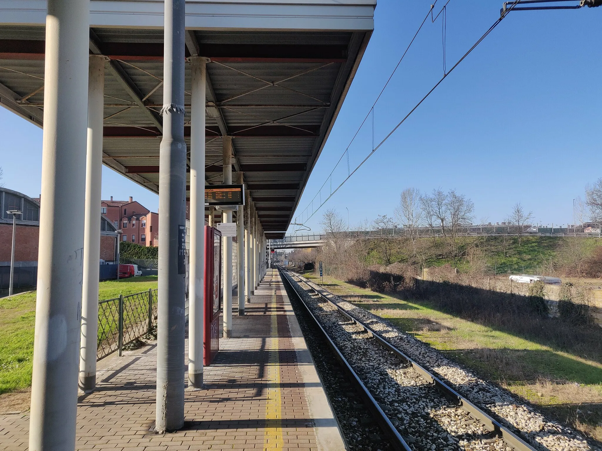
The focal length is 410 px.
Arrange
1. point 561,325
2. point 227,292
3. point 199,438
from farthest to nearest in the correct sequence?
point 561,325, point 227,292, point 199,438

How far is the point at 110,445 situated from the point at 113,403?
1.46m

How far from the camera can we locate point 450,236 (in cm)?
4147

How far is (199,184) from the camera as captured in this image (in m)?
6.80

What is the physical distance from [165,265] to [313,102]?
5.86m

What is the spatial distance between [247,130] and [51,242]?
28.4 feet

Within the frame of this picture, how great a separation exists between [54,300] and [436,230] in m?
45.1

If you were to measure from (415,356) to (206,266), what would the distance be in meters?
5.91

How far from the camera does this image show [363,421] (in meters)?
6.01

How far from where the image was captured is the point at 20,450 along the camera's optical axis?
13.6ft

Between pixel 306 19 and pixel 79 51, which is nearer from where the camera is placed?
pixel 79 51

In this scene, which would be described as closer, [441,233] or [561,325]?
[561,325]

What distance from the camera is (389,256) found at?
43.9 meters

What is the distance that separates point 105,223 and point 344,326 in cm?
3614

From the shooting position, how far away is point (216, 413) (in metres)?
5.27

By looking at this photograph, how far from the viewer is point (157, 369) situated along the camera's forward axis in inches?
184

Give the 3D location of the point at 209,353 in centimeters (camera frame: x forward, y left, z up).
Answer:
(764, 172, -242)

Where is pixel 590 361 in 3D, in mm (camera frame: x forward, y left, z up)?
(10477, -7476, -3501)

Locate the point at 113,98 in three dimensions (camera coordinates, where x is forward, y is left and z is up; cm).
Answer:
(893, 412, 279)

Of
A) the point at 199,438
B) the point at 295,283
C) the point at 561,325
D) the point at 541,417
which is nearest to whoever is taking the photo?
the point at 199,438

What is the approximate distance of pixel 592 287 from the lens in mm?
21391

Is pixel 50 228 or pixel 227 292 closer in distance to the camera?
pixel 50 228

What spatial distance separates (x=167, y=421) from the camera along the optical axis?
4648mm
